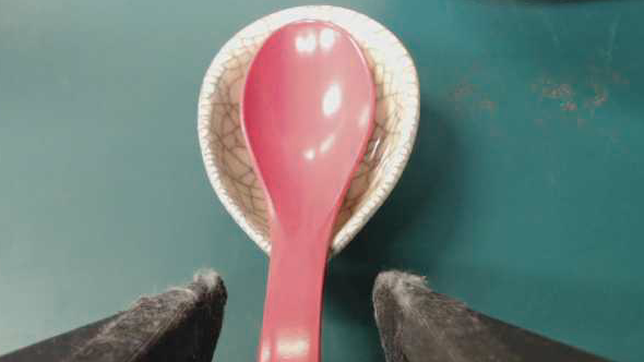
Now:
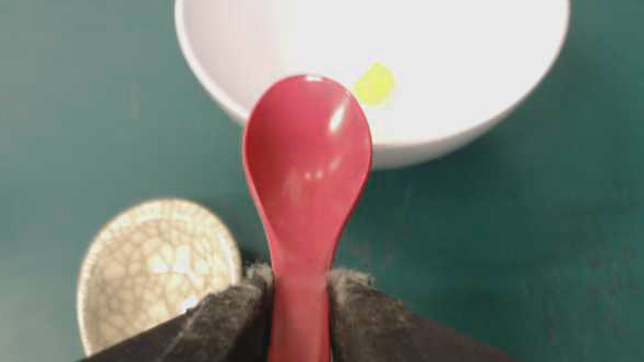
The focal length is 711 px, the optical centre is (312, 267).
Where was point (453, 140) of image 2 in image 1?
out of view
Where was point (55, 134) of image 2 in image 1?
out of view
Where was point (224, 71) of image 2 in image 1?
out of view
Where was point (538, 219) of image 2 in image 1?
out of view
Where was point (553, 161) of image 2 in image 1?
out of view
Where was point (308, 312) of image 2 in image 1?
moved
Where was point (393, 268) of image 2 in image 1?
[604, 113]
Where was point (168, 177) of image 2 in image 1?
hidden
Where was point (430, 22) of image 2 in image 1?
out of view
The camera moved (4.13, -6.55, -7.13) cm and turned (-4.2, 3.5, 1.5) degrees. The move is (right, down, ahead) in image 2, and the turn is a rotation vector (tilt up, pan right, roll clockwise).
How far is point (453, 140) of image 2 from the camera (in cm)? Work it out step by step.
In image 1: out of view, so can't triangulate
Estimated depth: about 24.8 cm
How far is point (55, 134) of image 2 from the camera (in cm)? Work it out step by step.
In image 1: out of view, so can't triangulate
Estimated depth: about 32.2 cm
